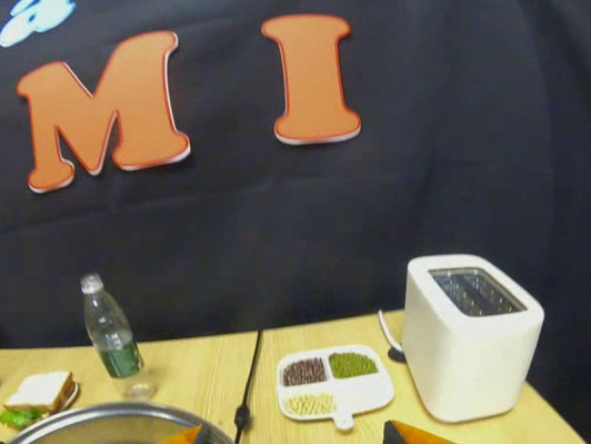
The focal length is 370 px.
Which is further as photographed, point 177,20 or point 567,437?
point 177,20

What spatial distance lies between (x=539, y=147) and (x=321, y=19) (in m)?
0.551

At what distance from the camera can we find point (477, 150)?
0.650 metres

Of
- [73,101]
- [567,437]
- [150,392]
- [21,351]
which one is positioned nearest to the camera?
[567,437]

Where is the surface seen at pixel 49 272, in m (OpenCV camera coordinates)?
(-0.538, 0.101, 0.634)

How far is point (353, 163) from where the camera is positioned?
641 millimetres

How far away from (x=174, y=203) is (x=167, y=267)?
0.148m

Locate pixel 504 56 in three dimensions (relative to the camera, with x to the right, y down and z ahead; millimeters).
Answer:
(446, -433, 592)

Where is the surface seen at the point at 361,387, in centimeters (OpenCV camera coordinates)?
(9.4, 25.9, 44.0)

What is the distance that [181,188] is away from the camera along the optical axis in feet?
2.049

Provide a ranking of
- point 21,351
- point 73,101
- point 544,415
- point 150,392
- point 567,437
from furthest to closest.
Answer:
point 21,351
point 73,101
point 150,392
point 544,415
point 567,437

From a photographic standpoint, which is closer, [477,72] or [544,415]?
[544,415]

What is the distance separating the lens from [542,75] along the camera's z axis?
602 millimetres

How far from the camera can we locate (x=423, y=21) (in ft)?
1.879

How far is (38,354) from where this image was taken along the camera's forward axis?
623 millimetres

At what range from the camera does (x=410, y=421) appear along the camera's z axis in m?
0.371

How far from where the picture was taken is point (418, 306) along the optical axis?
433 millimetres

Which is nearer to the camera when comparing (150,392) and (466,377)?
(466,377)

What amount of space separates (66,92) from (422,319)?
0.757m

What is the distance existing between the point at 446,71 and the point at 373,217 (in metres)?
0.374

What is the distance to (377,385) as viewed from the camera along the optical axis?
442 mm

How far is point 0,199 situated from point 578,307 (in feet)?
4.379

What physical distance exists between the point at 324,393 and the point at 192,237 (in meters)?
0.396
